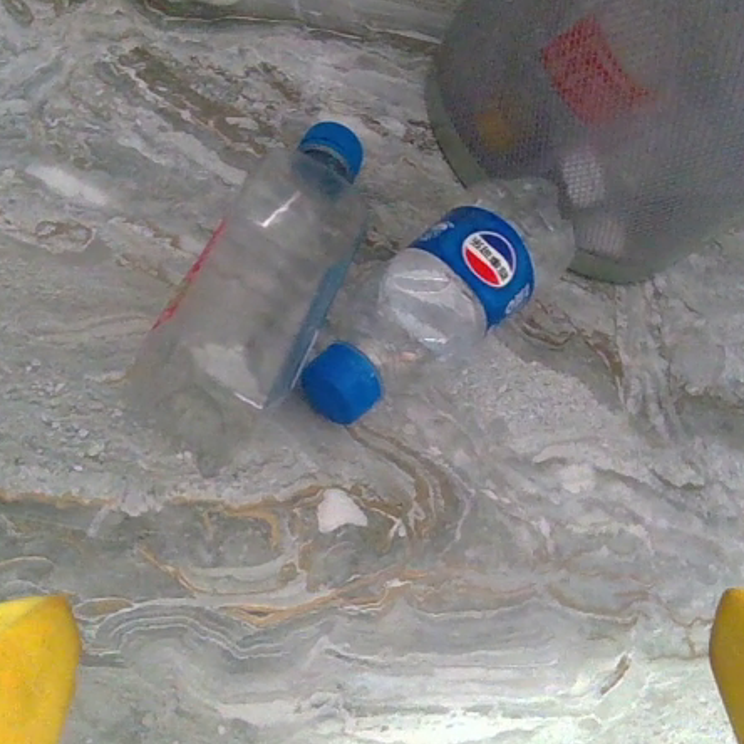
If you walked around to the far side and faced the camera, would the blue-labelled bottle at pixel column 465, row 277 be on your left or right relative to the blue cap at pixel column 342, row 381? left
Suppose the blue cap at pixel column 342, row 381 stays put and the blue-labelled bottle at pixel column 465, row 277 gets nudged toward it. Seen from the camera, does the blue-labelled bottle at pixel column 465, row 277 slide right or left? left
